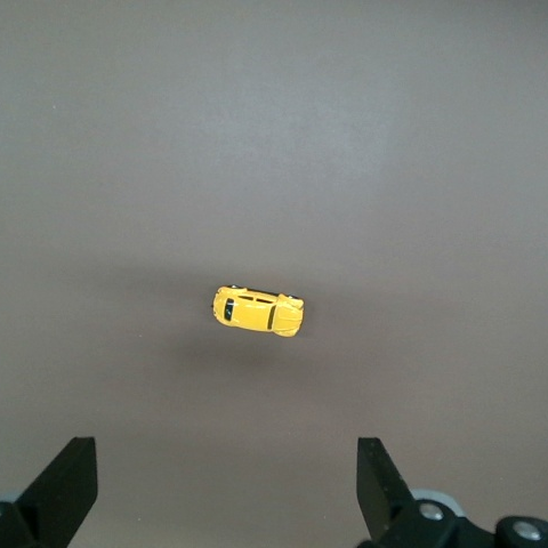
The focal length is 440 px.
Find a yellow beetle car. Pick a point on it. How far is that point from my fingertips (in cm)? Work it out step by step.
Where the fingertips would meet: pixel (228, 446), depth: about 16.4 cm
Yellow beetle car: pixel (238, 307), depth: about 50.2 cm
Ahead = object depth - fingertip depth = 50.2 - 16.4 = 33.8 cm
Right of the fingertips: about -1.0 cm
Down from the fingertips: about -3.0 cm
Distance = sqrt(ahead^2 + right^2 + down^2) = sqrt(33.8^2 + (-1.0)^2 + (-3.0)^2) = 33.9 cm
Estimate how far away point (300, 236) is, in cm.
52.1
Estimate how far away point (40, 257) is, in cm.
53.3
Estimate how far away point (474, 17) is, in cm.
47.4
